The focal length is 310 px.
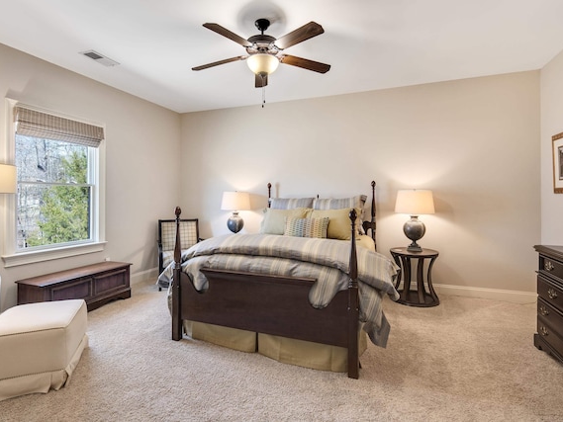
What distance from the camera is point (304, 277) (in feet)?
7.16

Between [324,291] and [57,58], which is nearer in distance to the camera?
[324,291]

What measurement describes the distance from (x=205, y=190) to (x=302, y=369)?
12.2 feet

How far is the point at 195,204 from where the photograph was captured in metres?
5.35

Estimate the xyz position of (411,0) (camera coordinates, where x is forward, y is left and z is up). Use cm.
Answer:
(232, -98, 159)

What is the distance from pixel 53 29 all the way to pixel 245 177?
9.51 feet

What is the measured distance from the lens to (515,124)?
365 cm

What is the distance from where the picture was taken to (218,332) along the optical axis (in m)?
2.55

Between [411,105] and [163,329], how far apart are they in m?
3.93

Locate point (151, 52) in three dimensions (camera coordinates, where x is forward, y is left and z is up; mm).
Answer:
(3149, 1322, 1615)

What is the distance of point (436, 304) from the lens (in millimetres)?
3548

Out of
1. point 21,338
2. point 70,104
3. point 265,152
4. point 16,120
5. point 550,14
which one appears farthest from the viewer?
point 265,152

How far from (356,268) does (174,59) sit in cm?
289

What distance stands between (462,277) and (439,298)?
1.44ft

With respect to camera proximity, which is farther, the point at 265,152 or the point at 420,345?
the point at 265,152

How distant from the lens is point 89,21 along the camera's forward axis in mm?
2599

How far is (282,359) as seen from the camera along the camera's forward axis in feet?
7.54

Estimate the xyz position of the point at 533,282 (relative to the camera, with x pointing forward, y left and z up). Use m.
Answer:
(3.64, -2.98, -0.84)

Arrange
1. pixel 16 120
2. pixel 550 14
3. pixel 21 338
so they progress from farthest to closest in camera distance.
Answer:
pixel 16 120 → pixel 550 14 → pixel 21 338

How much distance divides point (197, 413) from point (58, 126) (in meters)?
3.31

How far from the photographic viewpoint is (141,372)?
2.17 m

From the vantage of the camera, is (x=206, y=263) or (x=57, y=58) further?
(x=57, y=58)

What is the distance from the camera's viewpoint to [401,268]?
409 centimetres
